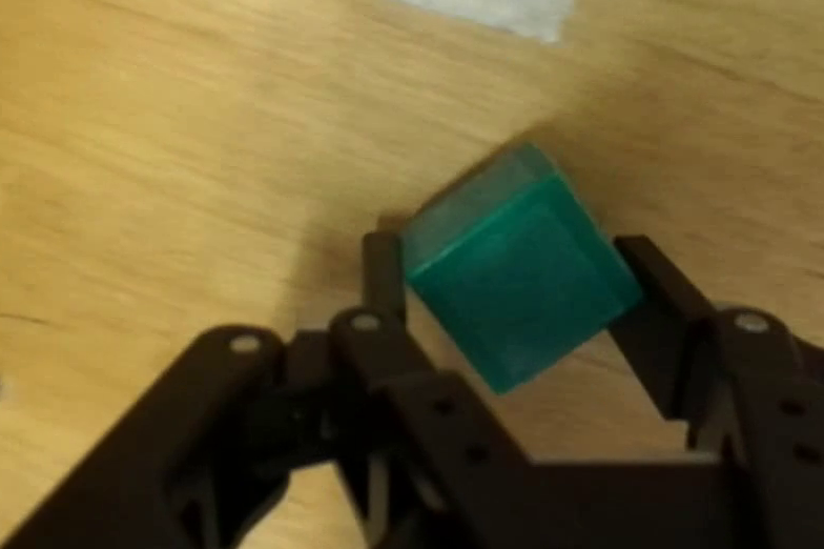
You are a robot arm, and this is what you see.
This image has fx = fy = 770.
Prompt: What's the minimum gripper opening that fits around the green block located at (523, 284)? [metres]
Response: 0.035 m

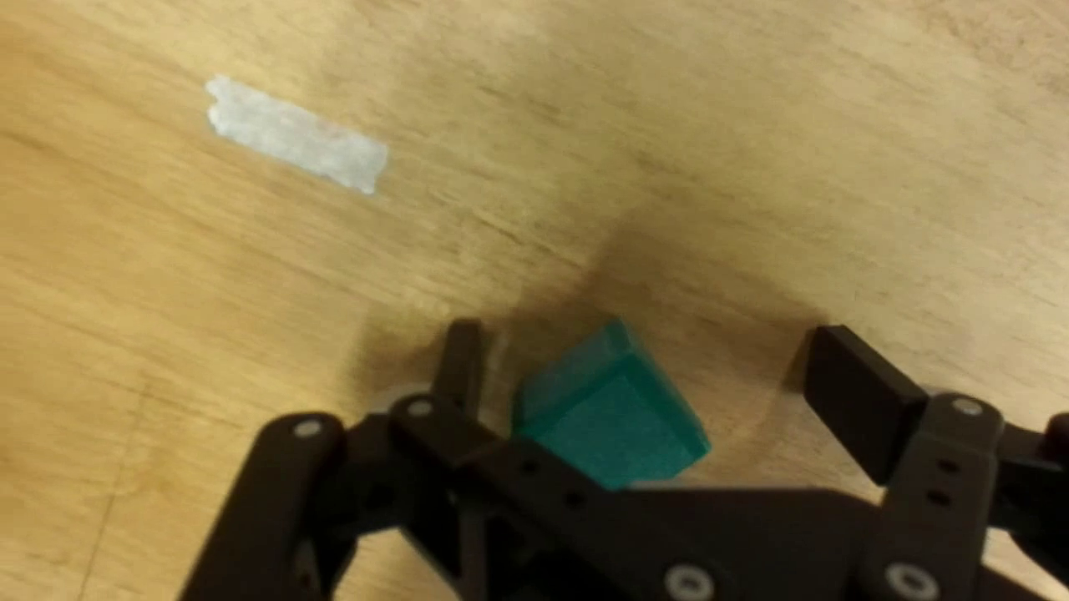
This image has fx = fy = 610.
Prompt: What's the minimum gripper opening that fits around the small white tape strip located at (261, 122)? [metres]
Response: 0.013 m

